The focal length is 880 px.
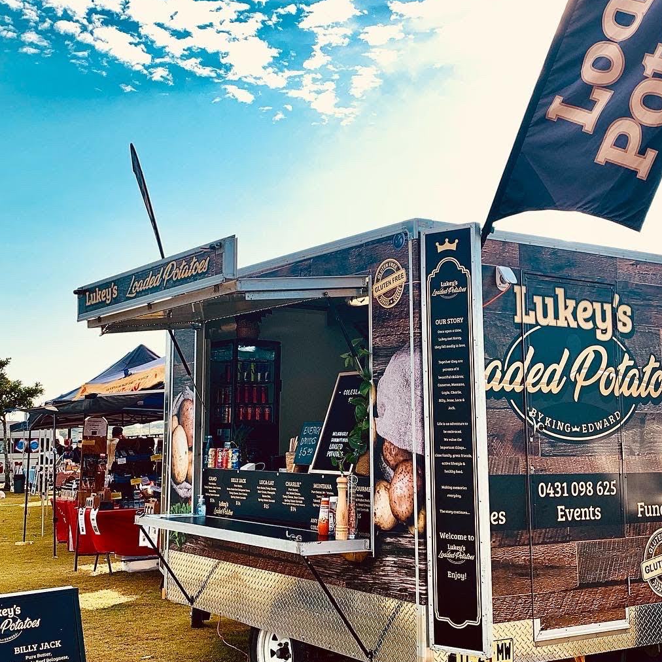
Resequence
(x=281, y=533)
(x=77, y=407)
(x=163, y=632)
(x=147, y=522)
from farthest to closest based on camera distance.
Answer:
(x=77, y=407) → (x=163, y=632) → (x=147, y=522) → (x=281, y=533)

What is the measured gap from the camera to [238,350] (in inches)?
274

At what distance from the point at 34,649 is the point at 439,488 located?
2.05 metres

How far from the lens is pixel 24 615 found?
361cm

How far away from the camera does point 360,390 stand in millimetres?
5161

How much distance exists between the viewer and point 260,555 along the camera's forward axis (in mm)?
5789

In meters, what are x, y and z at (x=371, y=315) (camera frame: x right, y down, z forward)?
(0.23, -0.09, 4.99)

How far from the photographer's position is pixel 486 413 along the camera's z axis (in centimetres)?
451

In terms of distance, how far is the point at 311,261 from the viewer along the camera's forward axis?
18.0 feet

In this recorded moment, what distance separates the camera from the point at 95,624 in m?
8.26

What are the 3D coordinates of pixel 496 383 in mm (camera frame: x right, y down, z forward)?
(845, 269, 4567)

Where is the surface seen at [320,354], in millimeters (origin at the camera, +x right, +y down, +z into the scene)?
(-85, 177, 6761)

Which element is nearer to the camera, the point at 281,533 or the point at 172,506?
the point at 281,533

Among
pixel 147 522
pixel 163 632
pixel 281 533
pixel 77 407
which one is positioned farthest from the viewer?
pixel 77 407

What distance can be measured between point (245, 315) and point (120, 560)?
6.82 m

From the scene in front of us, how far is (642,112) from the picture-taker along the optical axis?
456 centimetres

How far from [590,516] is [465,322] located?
1.37 m

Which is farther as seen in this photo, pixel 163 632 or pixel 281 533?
pixel 163 632

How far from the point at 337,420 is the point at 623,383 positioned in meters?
1.88

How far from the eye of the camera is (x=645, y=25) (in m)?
4.52

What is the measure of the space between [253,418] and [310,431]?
70cm

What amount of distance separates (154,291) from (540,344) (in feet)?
8.25

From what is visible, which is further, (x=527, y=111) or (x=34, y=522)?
(x=34, y=522)
